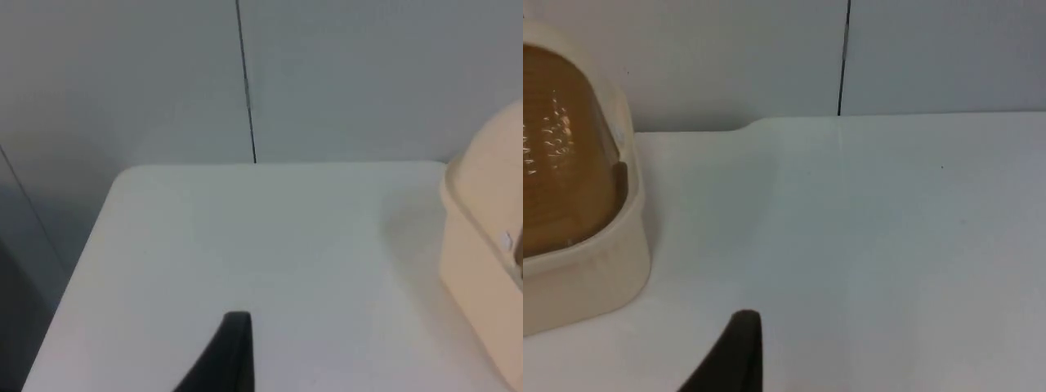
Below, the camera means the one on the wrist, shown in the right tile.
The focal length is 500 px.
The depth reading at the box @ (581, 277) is 45.9 cm.
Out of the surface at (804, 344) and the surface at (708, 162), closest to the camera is the surface at (804, 344).
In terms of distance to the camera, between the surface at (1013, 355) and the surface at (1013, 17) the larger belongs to the surface at (1013, 17).
